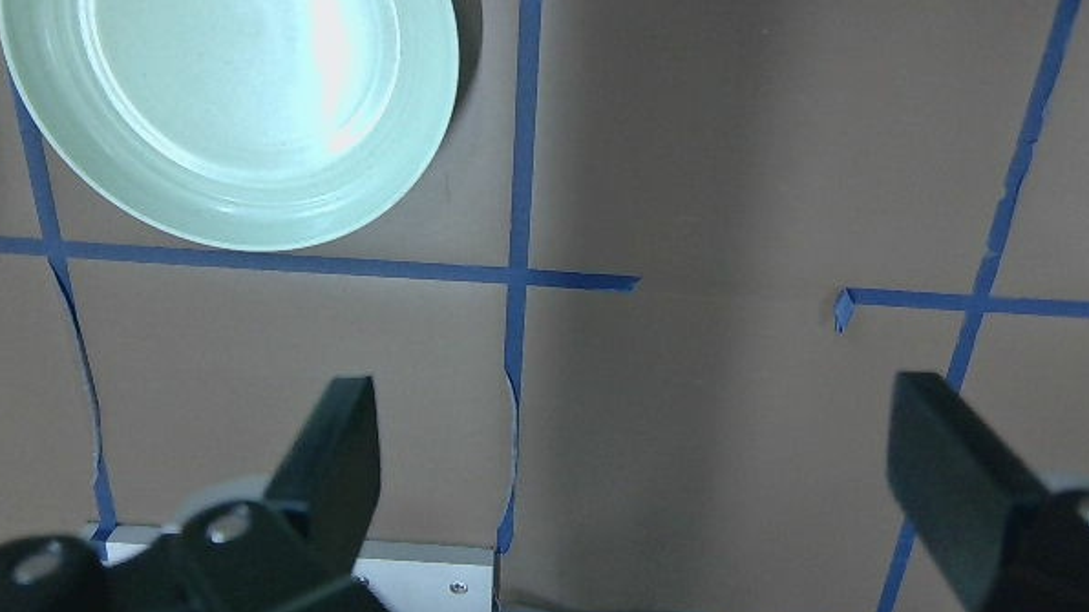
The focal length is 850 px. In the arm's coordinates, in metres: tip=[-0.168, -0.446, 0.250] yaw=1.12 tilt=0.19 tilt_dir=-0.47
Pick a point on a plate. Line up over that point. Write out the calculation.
Plate: at (223, 6)
Spot straight below the gripper: (606, 61)
Offset right in the image ≈ -0.169 m
Offset up in the image ≈ 0.030 m
Image right, in the arm's axes = (cos(yaw), sin(yaw)) = (cos(1.12), sin(1.12)) = (0.436, 0.900)
Image up, in the arm's axes = (-sin(yaw), cos(yaw)) = (-0.900, 0.436)
Move = offset right * image right + offset up * image up = -0.169 * (0.436, 0.900) + 0.030 * (-0.900, 0.436) = (-0.101, -0.139) m
Target = tip + move = (-0.168, -0.446) + (-0.101, -0.139) = (-0.269, -0.585) m
Length of the move = sqrt((-0.101)^2 + (-0.139)^2) = 0.172 m
Lined up before the move (within 0.02 m)? 0.172 >= 0.02, so no
